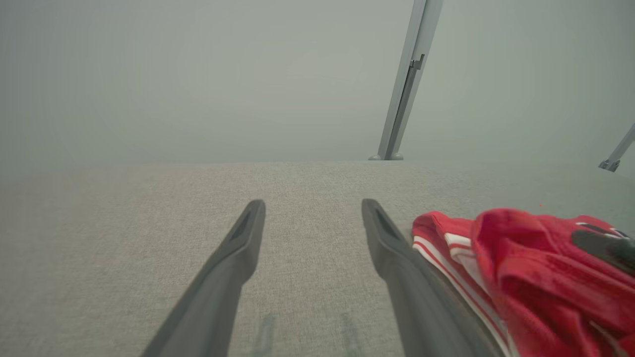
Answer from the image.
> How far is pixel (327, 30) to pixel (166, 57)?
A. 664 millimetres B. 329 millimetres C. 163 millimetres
B.
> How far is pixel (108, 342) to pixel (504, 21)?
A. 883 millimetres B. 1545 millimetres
A.
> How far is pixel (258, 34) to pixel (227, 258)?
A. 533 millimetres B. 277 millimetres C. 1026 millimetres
A.
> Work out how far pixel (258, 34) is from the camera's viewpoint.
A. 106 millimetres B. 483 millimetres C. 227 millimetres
B.
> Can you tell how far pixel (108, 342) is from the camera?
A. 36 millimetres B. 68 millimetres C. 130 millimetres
C.
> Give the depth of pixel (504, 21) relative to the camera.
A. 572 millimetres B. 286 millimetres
A.
